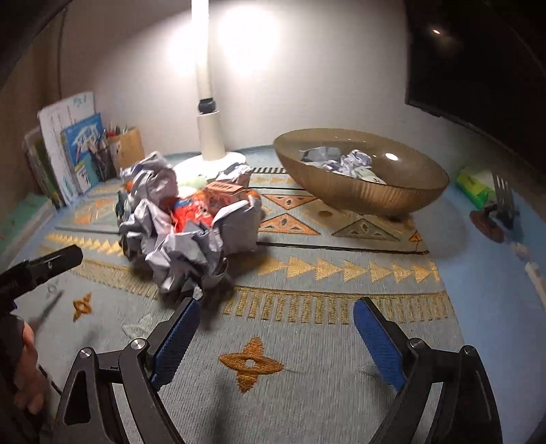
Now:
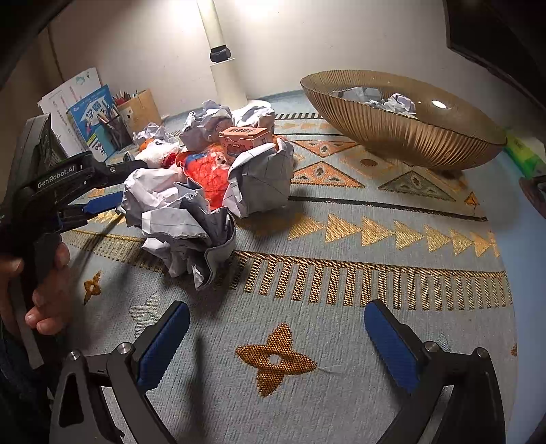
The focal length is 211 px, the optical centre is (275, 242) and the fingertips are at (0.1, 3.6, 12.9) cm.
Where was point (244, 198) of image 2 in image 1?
[224, 244]
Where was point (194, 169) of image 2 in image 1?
[180, 215]
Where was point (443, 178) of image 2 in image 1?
[390, 222]
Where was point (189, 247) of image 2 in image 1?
[192, 271]
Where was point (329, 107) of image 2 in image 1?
[294, 168]
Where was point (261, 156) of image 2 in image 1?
[237, 211]
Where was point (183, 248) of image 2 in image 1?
[188, 270]
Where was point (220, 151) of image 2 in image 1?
[202, 200]
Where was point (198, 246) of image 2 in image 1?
[198, 272]
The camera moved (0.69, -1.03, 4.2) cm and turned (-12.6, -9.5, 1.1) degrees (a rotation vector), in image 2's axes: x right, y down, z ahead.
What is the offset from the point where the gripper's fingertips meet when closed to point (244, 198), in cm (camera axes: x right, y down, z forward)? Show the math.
Match in image 1: (224, 244)
Lens distortion: small
Corrected for the turn = (224, 244) rotated by (12.6, 9.5, -1.1) degrees = (259, 198)
Parallax in x = 259 - 244 = 15 px
Pixels from centre = 259 - 275 = -16 px
Depth = (focal length · move right - pixels from centre · move ahead) / parallax = (211 · 0.69 - (-16) · 4.2) / 15 = (145.59 - (-67.2)) / 15 = 212.79 / 15 = 14.2 cm
Right of the camera = (x - centre x) · depth / focal length = (244 - 275) · 14.2 / 211 = -2.1 cm
Down from the camera = (y - centre y) · depth / focal length = (198 - 242) · 14.2 / 211 = -3.0 cm
Offset = (right, down, depth) - fingertips = (-2.1, -3.0, 14.2) - (0.1, 3.6, 12.9) = (-2.2, -6.6, 1.3) cm
If I closed now, would that point be between the fingertips? no
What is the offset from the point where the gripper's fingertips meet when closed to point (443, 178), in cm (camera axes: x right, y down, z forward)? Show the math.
Match in image 1: (390, 222)
Lens distortion: too large to triangulate
Depth ≈ 16.7 cm
Right of the camera ≈ 18.3 cm
Down from the camera ≈ -7.0 cm
Offset = (right, down, depth) - fingertips = (18.3, -7.0, 16.7) - (0.1, 3.6, 12.9) = (18.2, -10.6, 3.8) cm
If I closed now, would that point be between the fingertips? no
